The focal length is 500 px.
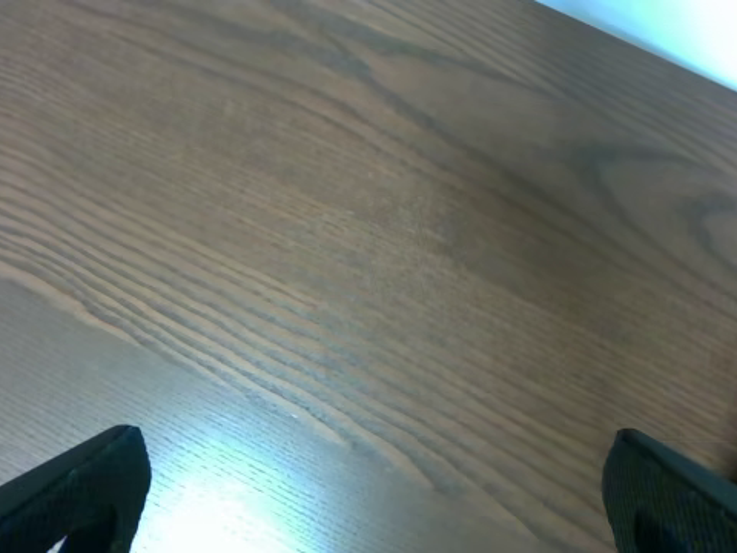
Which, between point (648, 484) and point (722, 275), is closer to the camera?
point (648, 484)

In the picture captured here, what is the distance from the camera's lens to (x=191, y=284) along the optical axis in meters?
0.343

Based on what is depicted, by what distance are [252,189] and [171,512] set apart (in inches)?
8.73

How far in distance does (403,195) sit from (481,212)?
0.185 ft

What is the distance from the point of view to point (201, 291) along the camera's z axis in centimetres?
34.3

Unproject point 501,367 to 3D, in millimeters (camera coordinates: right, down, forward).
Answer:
(90, 62, 338)

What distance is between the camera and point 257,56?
0.365 m

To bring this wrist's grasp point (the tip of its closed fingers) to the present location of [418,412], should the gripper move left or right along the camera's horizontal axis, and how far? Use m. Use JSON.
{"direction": "right", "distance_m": 0.034}

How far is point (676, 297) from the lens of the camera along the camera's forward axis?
34.6 centimetres

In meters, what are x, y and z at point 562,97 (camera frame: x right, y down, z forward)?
(0.143, -0.131, 0.364)

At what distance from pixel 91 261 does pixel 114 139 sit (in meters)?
0.089

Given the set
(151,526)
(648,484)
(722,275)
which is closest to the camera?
(648,484)

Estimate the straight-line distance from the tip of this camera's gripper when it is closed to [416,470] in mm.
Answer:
254

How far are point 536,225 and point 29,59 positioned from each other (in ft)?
1.268

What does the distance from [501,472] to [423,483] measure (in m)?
0.053

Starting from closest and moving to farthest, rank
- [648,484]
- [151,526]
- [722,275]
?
[648,484]
[151,526]
[722,275]

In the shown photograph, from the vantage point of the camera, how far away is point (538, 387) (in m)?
0.337

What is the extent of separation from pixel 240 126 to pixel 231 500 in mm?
256

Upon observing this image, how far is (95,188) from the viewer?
351 millimetres

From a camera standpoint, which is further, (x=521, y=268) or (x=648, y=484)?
(x=521, y=268)

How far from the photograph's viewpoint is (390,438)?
13.04 inches

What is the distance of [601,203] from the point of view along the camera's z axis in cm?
35.4

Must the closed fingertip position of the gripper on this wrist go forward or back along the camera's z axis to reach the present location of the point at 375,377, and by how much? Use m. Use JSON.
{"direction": "forward", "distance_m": 0.241}

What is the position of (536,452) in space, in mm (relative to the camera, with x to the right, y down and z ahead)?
(112, 118, 331)

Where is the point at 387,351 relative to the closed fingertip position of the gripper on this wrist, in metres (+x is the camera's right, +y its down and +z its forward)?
(0.013, 0.017, 0.244)

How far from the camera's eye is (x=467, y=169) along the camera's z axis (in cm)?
35.6
